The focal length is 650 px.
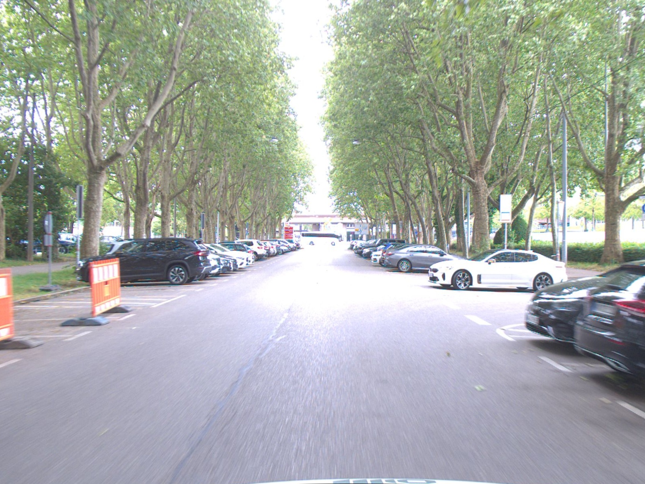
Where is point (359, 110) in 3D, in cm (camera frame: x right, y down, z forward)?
(205, -690, 3588)

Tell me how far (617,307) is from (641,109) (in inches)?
1007

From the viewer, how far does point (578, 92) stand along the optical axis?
39671mm

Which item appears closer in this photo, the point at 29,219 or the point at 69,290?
the point at 69,290

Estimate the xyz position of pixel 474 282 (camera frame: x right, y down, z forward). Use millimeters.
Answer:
(5141, 1312, 21788)

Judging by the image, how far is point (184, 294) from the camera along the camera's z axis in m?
19.5

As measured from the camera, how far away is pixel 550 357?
28.9ft

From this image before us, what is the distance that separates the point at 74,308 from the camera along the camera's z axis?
1622cm

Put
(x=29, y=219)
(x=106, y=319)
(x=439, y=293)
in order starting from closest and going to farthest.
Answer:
(x=106, y=319) → (x=439, y=293) → (x=29, y=219)

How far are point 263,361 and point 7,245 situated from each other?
36.3 m

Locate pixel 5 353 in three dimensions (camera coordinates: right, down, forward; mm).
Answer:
(-4550, 1525, 9565)

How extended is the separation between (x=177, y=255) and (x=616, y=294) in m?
18.5

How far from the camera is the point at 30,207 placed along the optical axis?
4070cm

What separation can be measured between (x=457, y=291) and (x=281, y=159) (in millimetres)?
46504

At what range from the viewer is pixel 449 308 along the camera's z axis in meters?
15.2

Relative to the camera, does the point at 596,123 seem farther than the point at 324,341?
Yes

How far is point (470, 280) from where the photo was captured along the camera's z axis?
21.8 metres

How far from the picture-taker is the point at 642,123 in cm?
2814

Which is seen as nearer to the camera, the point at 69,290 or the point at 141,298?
the point at 141,298

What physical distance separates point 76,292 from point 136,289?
1921 millimetres

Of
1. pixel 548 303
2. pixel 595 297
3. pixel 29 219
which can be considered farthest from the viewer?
pixel 29 219

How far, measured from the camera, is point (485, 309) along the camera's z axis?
607 inches

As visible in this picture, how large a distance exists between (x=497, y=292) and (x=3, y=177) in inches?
1177
